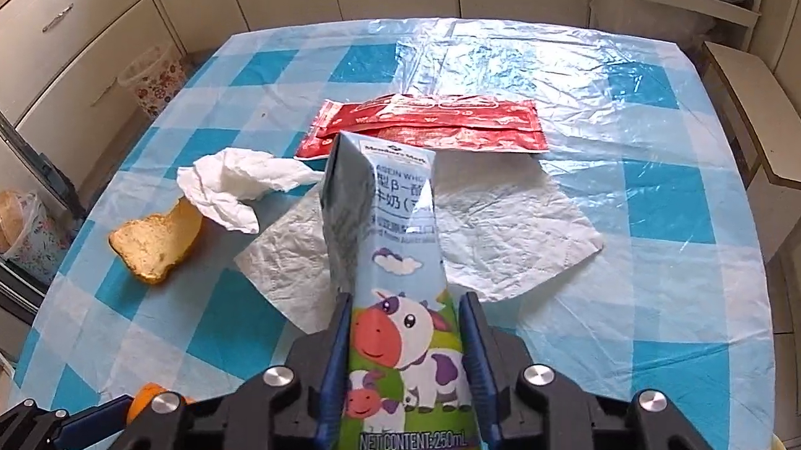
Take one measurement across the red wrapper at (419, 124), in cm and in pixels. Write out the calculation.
Physical size ≈ 14.6 cm
Opposite edges: (309, 128), (539, 121)
Size in pixels = √((539 - 309)² + (128 - 121)²) = 230 px
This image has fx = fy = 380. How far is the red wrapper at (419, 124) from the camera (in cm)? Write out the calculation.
Depth = focal length · physical size / size in pixels = 380 · 14.6 / 230 = 24.1 cm
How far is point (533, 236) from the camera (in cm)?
17.5
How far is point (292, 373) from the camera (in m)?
0.076
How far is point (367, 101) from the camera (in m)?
0.263
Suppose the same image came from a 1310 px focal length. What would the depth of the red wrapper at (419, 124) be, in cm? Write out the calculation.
Depth = focal length · physical size / size in pixels = 1310 · 14.6 / 230 = 83.2 cm
